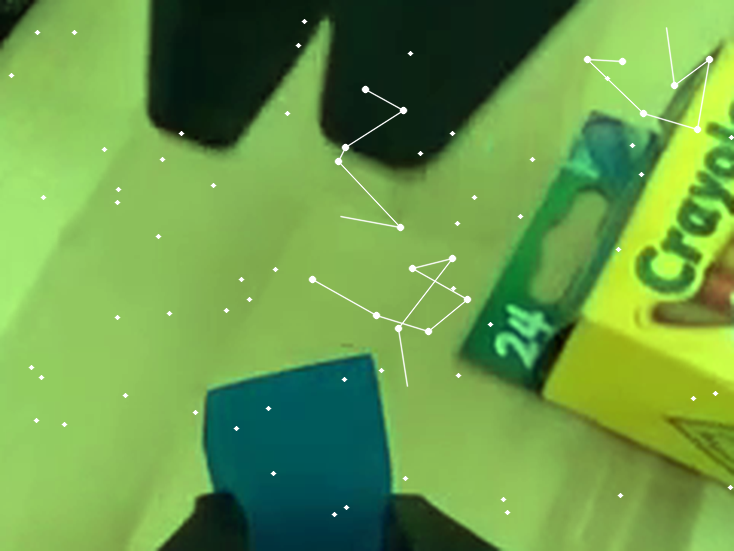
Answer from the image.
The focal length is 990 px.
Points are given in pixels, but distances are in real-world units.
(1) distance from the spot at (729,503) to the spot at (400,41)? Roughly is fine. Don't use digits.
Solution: thirteen centimetres
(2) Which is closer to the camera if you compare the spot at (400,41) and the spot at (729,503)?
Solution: the spot at (400,41)
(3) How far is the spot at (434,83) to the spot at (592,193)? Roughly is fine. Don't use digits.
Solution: fourteen centimetres
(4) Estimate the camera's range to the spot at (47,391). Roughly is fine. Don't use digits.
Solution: nineteen centimetres
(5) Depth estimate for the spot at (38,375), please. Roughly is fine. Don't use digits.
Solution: nineteen centimetres
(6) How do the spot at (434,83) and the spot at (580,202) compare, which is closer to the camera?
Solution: the spot at (434,83)
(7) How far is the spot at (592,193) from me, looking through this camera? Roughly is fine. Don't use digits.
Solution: twenty-two centimetres
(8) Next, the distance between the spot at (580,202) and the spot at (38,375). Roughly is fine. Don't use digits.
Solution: twelve centimetres
